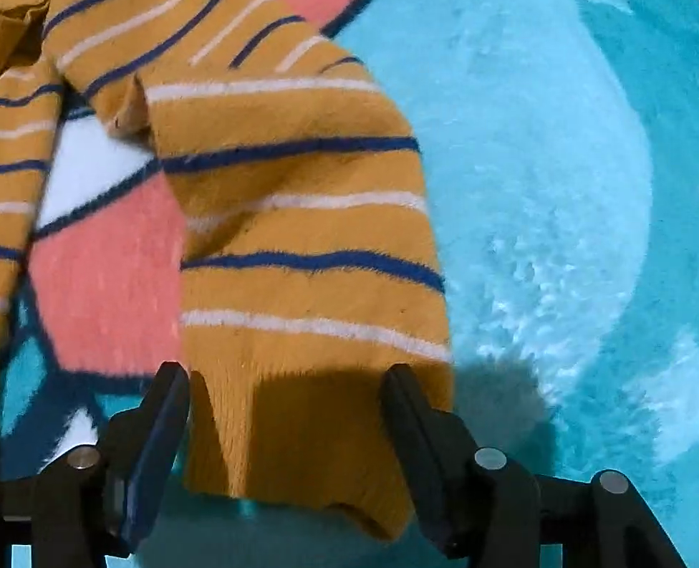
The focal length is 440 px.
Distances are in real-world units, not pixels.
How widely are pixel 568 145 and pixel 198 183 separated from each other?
0.459ft

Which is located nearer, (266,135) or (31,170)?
(266,135)

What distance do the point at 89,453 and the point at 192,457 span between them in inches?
1.94

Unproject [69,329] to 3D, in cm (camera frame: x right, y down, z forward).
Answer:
(-10.2, 1.8, 13.8)

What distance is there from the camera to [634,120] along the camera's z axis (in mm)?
160

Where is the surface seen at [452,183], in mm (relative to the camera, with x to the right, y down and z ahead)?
(38, -35, 154)

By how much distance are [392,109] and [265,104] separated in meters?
0.043

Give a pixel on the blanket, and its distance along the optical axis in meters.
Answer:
[579, 194], 0.149 meters

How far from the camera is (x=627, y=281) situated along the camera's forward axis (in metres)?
0.137

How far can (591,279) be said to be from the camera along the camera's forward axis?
0.457 feet

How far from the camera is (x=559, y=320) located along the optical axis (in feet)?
0.449

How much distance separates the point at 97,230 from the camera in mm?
151

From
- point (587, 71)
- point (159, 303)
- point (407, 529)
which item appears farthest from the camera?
point (587, 71)

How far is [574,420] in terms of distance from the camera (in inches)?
4.89

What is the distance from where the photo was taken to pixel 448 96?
16.5cm

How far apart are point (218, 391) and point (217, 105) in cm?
8.3

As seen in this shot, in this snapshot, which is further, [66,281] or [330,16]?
[330,16]

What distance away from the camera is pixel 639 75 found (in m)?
0.171
